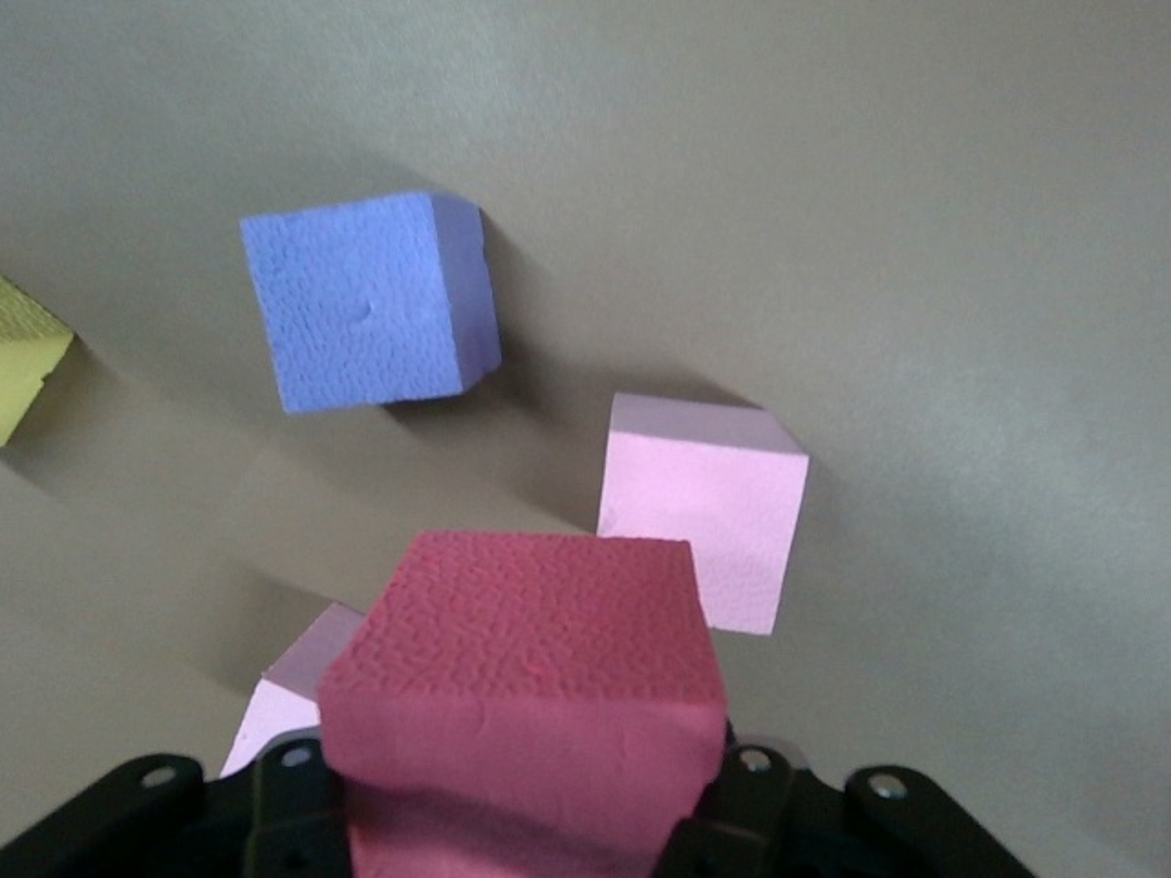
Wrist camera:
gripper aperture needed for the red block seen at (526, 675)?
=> 57 mm.
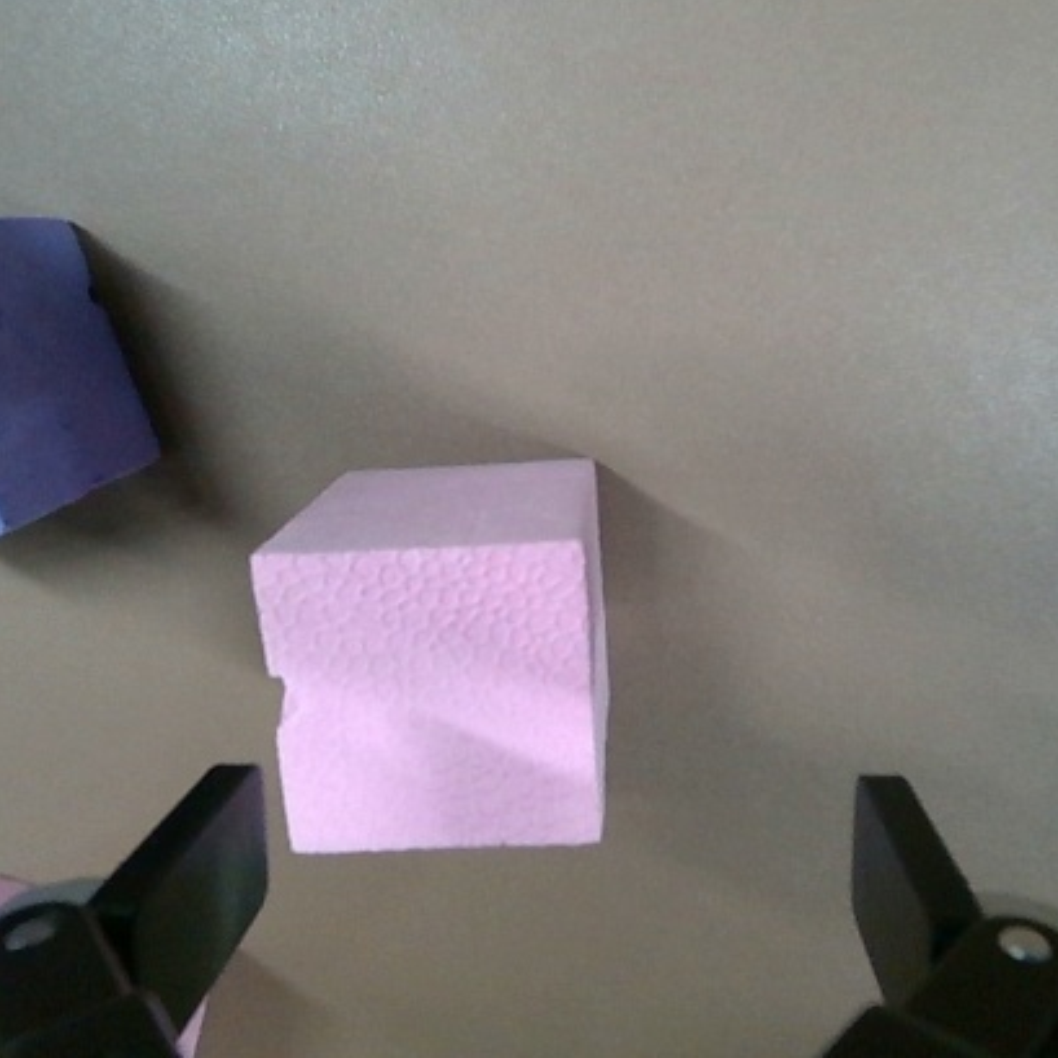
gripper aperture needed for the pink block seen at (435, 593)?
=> 61 mm.
